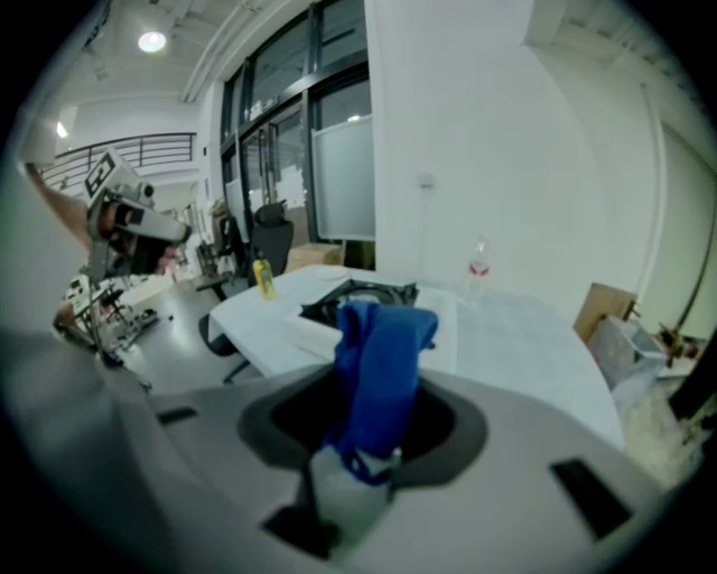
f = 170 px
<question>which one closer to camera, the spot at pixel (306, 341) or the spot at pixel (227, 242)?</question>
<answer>The spot at pixel (306, 341), it seems.</answer>
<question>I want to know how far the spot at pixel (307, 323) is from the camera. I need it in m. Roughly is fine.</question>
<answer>0.3 meters from the camera.</answer>
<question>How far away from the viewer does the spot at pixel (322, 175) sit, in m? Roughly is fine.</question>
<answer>I'd estimate 1.7 meters.</answer>
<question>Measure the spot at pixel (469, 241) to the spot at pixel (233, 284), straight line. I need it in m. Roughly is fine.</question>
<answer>Approximately 3.5 meters.</answer>
